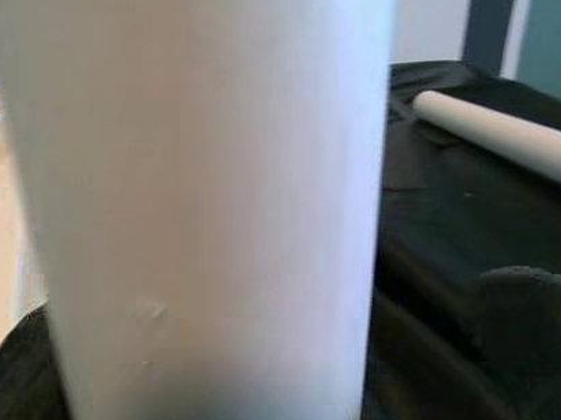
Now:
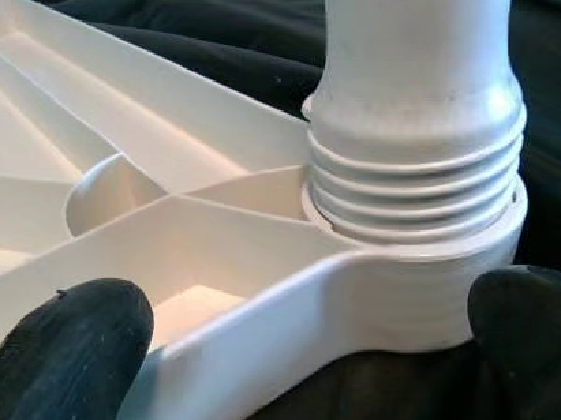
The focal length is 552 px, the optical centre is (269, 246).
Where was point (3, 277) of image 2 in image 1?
out of view
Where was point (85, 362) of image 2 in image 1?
on the gripper
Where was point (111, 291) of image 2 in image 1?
on the gripper
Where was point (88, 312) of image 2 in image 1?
on the gripper
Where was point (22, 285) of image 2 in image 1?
out of view
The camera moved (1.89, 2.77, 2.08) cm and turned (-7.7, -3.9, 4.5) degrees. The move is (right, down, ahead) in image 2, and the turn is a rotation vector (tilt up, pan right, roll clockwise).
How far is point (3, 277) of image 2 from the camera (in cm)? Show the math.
In image 1: out of view, so can't triangulate
Depth by eye ≈ 12.5 cm
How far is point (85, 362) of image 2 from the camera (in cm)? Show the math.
In image 1: it moves with the camera, so can't triangulate
Depth by eye ≈ 7.2 cm
